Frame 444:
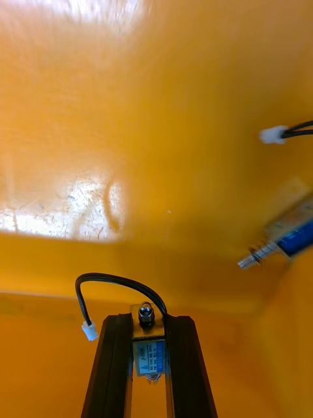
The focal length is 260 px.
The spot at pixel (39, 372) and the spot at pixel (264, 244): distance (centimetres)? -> 13.3 cm
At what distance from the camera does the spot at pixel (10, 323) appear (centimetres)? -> 14.7 cm
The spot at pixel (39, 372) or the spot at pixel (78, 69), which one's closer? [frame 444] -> the spot at pixel (78, 69)
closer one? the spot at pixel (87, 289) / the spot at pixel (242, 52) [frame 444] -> the spot at pixel (242, 52)
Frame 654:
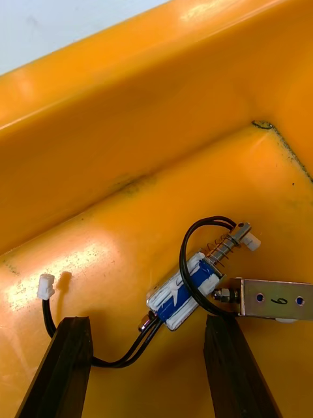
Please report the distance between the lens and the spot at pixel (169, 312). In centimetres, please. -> 10.3 cm
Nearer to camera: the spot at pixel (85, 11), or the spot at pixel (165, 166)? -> the spot at pixel (165, 166)
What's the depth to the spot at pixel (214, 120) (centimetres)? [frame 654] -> 10.6 cm
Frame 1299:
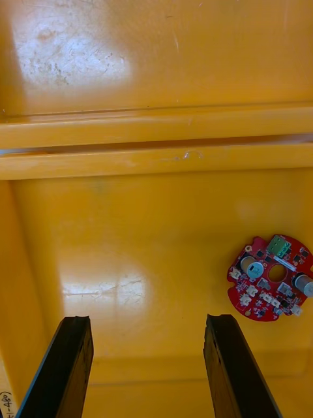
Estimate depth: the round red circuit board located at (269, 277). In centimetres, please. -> 25.6 cm
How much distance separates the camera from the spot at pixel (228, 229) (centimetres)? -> 24.3 cm
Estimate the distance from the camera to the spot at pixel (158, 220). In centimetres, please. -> 24.0 cm
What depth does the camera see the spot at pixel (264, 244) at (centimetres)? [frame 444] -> 12.9 cm
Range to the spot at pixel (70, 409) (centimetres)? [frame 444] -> 12.1 cm
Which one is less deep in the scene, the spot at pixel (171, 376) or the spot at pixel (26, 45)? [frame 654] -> the spot at pixel (171, 376)
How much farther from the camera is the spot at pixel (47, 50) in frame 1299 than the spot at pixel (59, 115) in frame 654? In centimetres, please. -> 13.3 cm
